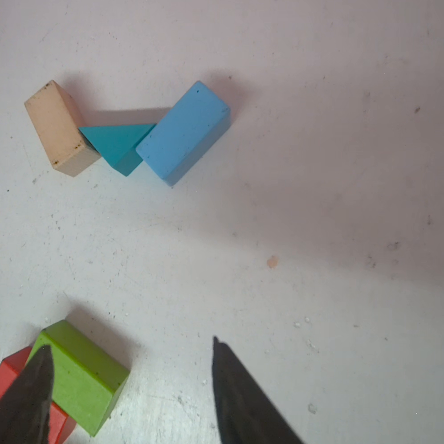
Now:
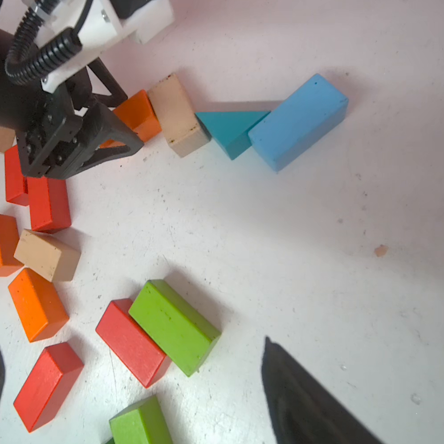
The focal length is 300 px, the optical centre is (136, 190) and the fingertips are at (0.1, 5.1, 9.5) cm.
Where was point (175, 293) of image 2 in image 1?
[78, 334]
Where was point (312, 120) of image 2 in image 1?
[196, 133]
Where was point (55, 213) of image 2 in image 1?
out of view
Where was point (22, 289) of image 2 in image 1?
out of view
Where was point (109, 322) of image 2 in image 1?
[2, 385]
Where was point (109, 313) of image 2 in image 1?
[1, 374]
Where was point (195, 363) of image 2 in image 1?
[99, 418]
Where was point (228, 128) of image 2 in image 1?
[114, 144]
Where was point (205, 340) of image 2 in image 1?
[107, 391]
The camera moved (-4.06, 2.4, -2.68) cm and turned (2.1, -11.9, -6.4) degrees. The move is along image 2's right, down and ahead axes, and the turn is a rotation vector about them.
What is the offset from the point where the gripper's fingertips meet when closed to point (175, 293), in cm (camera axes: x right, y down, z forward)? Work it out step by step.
In image 1: (78, 334)
Lens distortion: small
Corrected for the turn = (78, 334) rotated by (-2.1, 11.9, 6.4) degrees = (124, 340)
Shift in x = 124 − 175 = -51 px
Pixels from centre = 124 − 136 = -12 px
Depth = (focal length × move right − pixels from centre × move ahead) / shift = (300 × (-4.06) − (-12) × (-2.68)) / (-51) = (-1218 − 32.16) / (-51) = -1250.16 / (-51) = 24.5 cm
Right of the camera ≈ 3.1 cm
Down from the camera ≈ 7.9 cm
From the fingertips = (right, down, depth) − fingertips = (3.1, 7.9, 24.5) − (0.1, 5.1, 9.5) = (3.0, 2.8, 15.0) cm
Between the fingers? no
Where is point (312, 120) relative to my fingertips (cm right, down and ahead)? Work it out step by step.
In image 1: (196, 133)
Lens distortion: small
Corrected for the turn = (196, 133) rotated by (-2.1, 11.9, 6.4) degrees = (270, 152)
Shift in x = 270 − 312 = -42 px
Pixels from centre = 270 − 136 = 134 px
Depth = (focal length × move right − pixels from centre × move ahead) / shift = (300 × (-4.06) − 134 × (-2.68)) / (-42) = (-1218 − (-359.12)) / (-42) = -858.88 / (-42) = 20.4 cm
Right of the camera ≈ 11.9 cm
Down from the camera ≈ -4.4 cm
From the fingertips = (right, down, depth) − fingertips = (11.9, -4.4, 20.4) − (0.1, 5.1, 9.5) = (11.8, -9.5, 10.9) cm
Between the fingers? no
